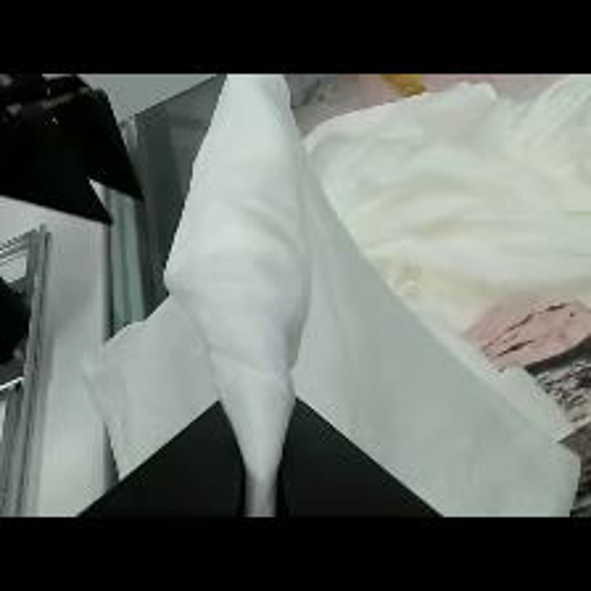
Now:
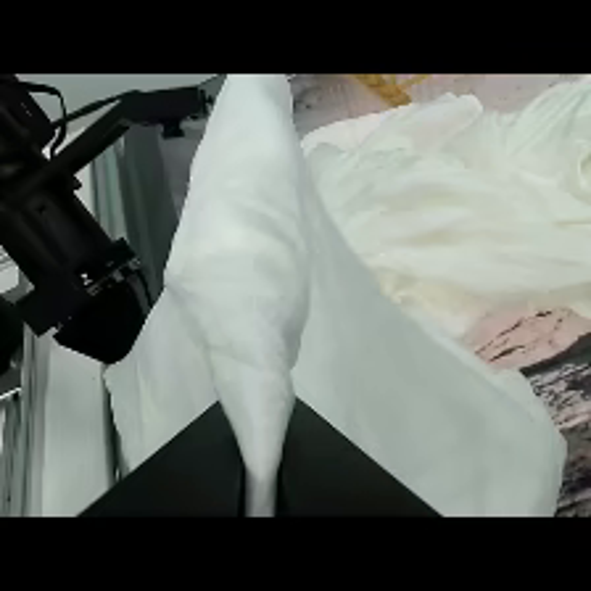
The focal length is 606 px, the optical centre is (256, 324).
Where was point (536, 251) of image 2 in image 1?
[546, 243]
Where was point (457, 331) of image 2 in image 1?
[464, 324]
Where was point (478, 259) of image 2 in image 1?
[486, 250]
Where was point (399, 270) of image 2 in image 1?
[404, 261]
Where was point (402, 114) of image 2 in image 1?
[414, 104]
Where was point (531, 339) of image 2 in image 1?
[541, 333]
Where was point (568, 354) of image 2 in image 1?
[580, 350]
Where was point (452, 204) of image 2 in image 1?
[460, 193]
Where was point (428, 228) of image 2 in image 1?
[435, 218]
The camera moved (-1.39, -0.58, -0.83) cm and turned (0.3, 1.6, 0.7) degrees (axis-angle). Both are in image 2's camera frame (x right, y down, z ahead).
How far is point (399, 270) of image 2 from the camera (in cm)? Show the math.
In image 1: (404, 261)
Lens distortion: small
Without the rotation = (404, 261) rotated by (-0.3, -1.6, -0.7) degrees = (385, 263)
Shift in x = 385 - 399 = -14 px
Pixels from centre = 385 - 256 = 129 px
Depth = (focal length × move right - pixels from centre × move ahead) / shift = (606 × (-1.39) - 129 × (-0.83)) / (-14) = (-842.34 - (-107.07)) / (-14) = -735.27 / (-14) = 52.5 cm
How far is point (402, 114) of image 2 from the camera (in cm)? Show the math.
In image 1: (414, 104)
Lens distortion: small
Without the rotation = (414, 104) rotated by (-0.3, -1.6, -0.7) degrees = (393, 107)
Shift in x = 393 - 402 = -9 px, too small to triangulate
Depth ≈ 68.8 cm
